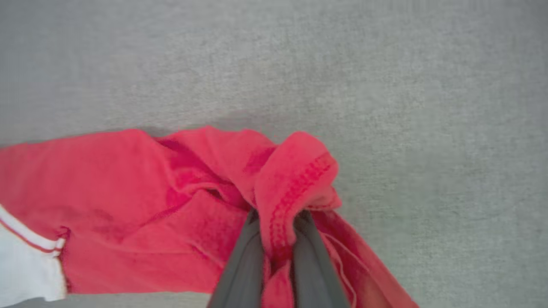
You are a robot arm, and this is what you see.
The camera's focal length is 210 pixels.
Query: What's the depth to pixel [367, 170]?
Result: 14.7 cm.
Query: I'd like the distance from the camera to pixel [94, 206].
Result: 16.9 cm.
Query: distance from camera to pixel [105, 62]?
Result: 20.1 cm.
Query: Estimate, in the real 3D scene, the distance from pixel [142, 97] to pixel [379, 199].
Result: 21.1 cm.
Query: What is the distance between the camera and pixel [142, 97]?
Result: 18.8 cm.
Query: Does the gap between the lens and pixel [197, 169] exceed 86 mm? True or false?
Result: True.
